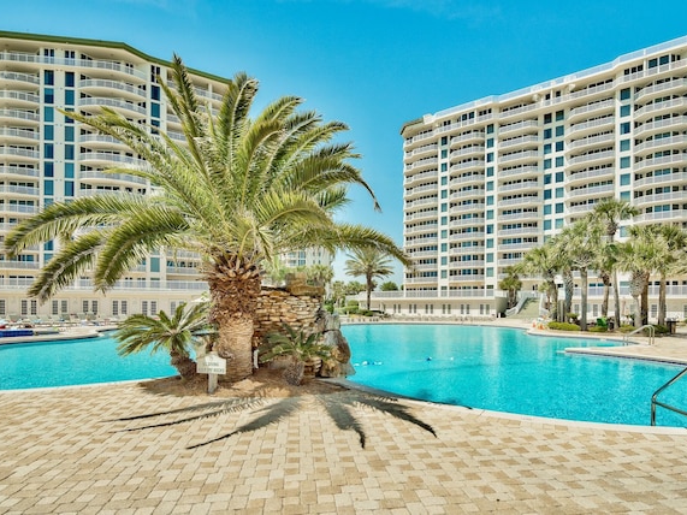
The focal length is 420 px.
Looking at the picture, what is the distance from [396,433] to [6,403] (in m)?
8.28

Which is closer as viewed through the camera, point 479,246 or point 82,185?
point 82,185

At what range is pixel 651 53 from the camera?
163 feet

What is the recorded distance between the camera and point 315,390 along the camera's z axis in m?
10.4

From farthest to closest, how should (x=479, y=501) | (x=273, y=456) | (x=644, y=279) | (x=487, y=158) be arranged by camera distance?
(x=487, y=158) > (x=644, y=279) > (x=273, y=456) > (x=479, y=501)

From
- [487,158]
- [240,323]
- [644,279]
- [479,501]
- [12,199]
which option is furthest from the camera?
[487,158]

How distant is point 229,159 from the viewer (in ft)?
33.5

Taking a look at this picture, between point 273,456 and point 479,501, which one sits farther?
point 273,456

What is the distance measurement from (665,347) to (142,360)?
88.9 feet

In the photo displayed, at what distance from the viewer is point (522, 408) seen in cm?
1148

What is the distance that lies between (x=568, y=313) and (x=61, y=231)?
35.5 m

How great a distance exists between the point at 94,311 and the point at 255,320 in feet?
135

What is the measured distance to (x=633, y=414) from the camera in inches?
423

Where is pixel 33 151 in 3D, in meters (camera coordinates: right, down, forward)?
(-37.12, -12.74, 51.61)

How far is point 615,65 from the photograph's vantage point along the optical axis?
5242 centimetres

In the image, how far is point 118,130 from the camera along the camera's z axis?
33.0 feet

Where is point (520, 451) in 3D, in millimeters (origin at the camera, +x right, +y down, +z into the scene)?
(2564, 2815, 6048)

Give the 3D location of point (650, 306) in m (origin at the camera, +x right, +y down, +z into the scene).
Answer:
(33.04, 5.25, 44.57)

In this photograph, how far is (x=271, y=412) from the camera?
8.33 meters

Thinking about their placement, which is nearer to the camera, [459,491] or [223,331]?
[459,491]

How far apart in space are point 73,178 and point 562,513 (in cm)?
6100

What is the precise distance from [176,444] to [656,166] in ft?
193

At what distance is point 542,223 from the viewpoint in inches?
2328
